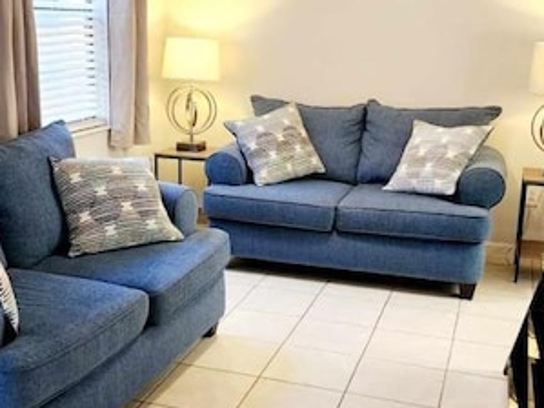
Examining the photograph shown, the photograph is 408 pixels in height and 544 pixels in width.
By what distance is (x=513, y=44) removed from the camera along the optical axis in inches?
186

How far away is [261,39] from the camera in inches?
202

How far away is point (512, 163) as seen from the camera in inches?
191

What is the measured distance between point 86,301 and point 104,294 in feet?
0.32

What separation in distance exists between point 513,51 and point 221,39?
6.04ft

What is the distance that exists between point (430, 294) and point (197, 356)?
4.77 ft

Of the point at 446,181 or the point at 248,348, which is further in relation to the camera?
the point at 446,181

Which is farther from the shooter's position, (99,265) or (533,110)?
(533,110)

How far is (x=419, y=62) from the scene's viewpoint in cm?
488

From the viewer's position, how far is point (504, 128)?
15.8 feet

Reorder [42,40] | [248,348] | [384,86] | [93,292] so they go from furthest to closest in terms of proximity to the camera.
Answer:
[384,86] → [42,40] → [248,348] → [93,292]

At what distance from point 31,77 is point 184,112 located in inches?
71.0

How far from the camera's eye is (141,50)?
15.5 feet

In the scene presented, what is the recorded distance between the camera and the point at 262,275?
14.5 feet

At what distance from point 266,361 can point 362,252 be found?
1.10 metres

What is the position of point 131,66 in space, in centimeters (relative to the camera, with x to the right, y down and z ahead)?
(-83, -81, 461)

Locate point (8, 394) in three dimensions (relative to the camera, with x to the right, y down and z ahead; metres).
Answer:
(-0.72, 0.52, 2.09)

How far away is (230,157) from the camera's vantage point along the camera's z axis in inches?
175

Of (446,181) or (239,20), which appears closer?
(446,181)

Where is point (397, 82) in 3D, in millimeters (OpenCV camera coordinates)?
(774, -749, 4941)

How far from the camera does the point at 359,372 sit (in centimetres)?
321

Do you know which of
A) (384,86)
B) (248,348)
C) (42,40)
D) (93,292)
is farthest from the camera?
(384,86)

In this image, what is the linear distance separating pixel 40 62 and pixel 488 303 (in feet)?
8.64
